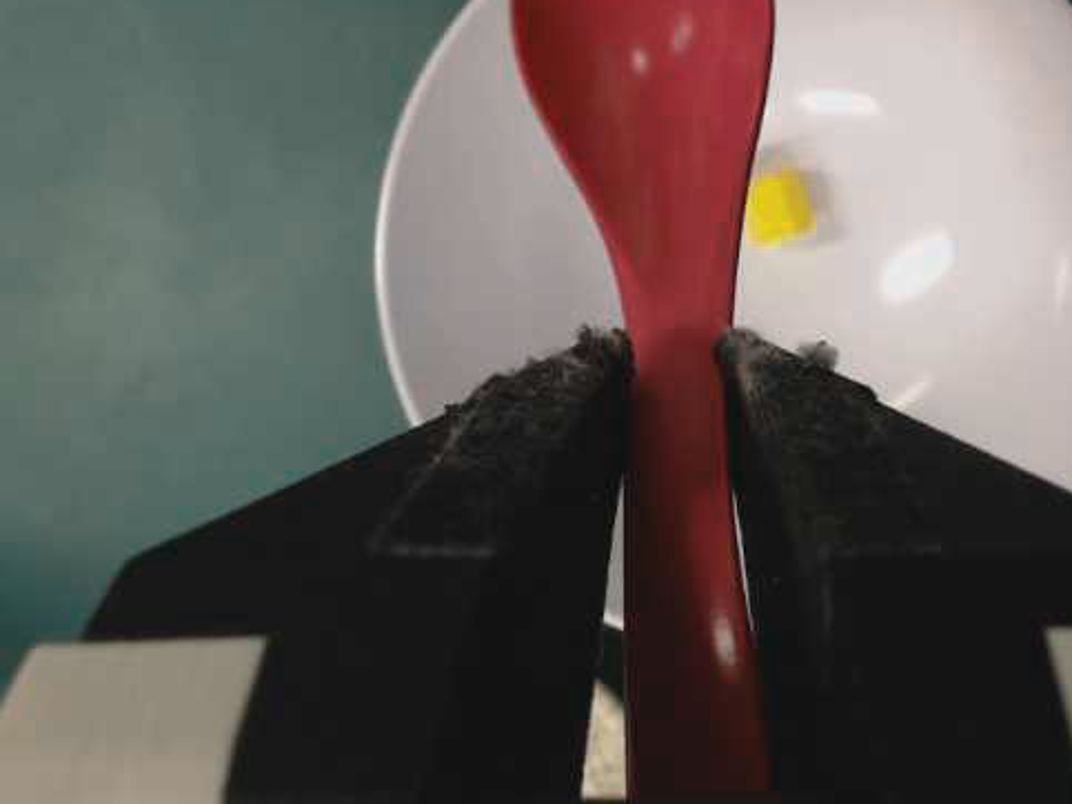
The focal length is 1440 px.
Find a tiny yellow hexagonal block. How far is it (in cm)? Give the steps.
Position in the image: (777, 209)
Opposite edges: (767, 174), (786, 240)
Apparent span = √((786 - 767)² + (240 - 174)²) = 69 px
Physical span ≈ 1.6 cm
Depth = focal length × physical span / apparent span = 1440 × 1.6 / 69 = 33.4 cm
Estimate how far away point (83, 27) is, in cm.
38.7
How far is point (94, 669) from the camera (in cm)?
7.5
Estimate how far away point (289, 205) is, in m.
0.375
